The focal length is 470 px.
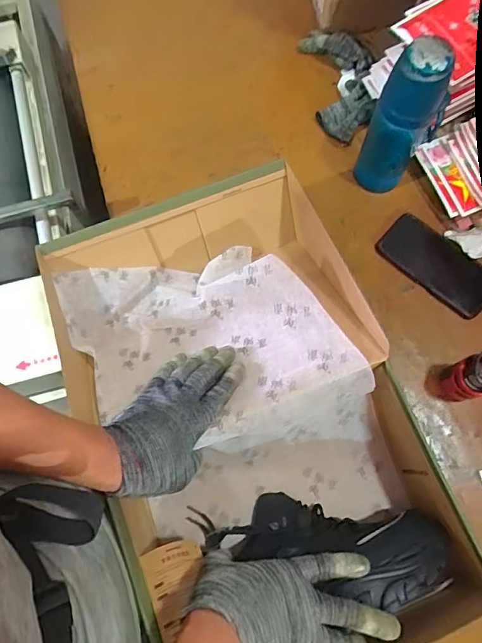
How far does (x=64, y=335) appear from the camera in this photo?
22.84 inches

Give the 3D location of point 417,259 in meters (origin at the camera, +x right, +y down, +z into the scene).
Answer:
(0.325, -0.114, 0.859)

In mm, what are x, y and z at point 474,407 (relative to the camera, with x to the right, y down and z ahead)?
(300, 110, 600)

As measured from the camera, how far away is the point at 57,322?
576 millimetres

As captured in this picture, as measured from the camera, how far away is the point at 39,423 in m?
0.382

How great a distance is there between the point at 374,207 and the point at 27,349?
0.518m

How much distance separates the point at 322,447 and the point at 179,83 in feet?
2.002

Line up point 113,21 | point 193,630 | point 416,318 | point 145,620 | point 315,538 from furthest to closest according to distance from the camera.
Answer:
point 113,21, point 416,318, point 315,538, point 145,620, point 193,630

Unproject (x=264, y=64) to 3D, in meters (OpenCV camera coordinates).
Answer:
(0.037, -0.411, 0.750)

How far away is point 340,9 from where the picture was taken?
0.692m

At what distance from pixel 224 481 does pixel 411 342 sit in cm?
30.7

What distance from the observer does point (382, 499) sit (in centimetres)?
57.5

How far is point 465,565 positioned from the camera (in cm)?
47.0

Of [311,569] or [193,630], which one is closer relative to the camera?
[193,630]

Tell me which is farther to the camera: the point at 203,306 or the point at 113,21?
the point at 113,21

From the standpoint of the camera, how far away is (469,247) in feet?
2.134

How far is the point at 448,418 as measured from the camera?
601 mm

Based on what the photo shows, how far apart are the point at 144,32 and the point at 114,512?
0.909 metres

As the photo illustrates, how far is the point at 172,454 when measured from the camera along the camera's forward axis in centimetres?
44.0

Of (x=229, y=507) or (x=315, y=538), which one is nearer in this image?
(x=315, y=538)

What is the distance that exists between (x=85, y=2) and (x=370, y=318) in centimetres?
81.5

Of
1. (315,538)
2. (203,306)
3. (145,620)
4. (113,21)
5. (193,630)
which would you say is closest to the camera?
(193,630)

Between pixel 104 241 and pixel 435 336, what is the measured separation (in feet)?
1.484
